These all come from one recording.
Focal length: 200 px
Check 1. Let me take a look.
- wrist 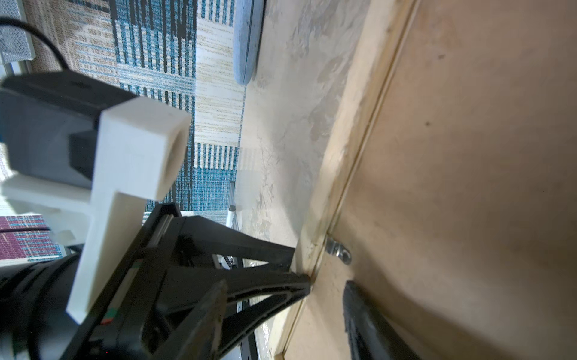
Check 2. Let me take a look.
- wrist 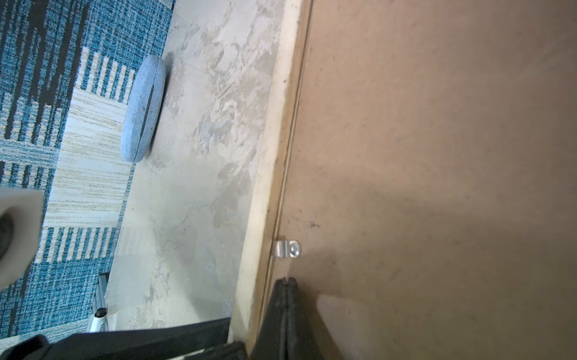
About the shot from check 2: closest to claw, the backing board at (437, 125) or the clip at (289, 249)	the clip
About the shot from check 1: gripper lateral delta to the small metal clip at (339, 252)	right: 3.0 centimeters
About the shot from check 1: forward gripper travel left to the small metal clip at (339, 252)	1.7 centimeters
